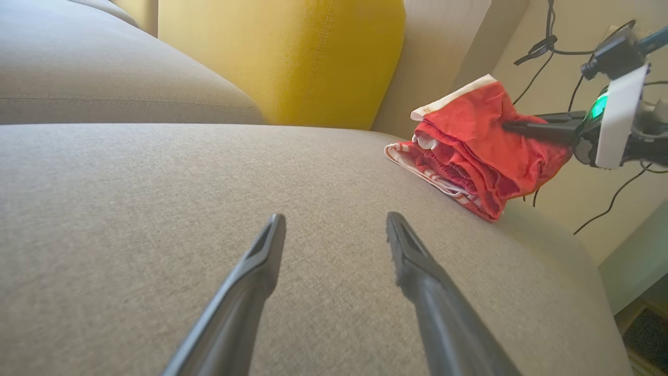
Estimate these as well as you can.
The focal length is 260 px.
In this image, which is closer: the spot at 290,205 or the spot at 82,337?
the spot at 82,337

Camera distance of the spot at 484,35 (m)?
0.621 m

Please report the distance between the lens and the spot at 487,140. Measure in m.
0.289 m

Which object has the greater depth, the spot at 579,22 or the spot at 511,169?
the spot at 579,22

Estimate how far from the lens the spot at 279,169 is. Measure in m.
0.232 m

